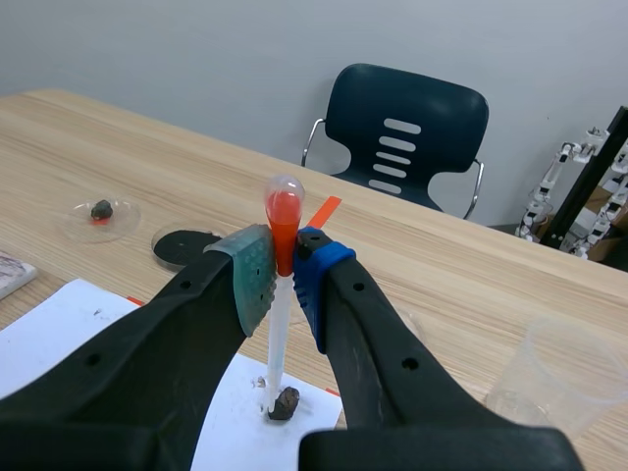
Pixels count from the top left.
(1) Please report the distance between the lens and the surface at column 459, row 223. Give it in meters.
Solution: 0.606 meters.
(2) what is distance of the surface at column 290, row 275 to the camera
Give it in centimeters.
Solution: 12.3 centimeters.
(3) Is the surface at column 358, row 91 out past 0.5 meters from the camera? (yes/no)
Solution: Yes.
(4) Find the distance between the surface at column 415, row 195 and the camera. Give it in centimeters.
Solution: 124.5 centimeters.
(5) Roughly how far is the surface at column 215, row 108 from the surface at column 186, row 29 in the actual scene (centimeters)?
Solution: 24.0 centimeters.
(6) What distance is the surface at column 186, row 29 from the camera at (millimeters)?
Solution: 1086 millimeters.
